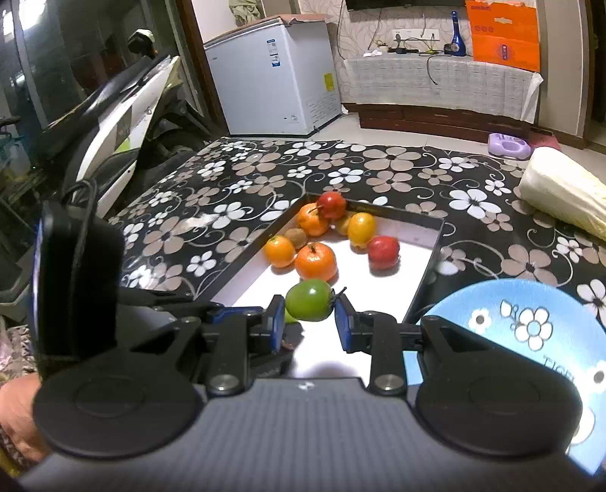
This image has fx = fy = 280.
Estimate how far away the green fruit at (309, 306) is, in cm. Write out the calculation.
Real size: about 2.2 cm
Edges: (309, 279), (309, 321)
Size in the image = 321 - 279 = 42 px
Depth = focal length * real size / size in the image = 280 * 2.2 / 42 = 14.7 cm
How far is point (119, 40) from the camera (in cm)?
169.9
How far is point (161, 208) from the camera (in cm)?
50.8
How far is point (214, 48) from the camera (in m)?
1.736
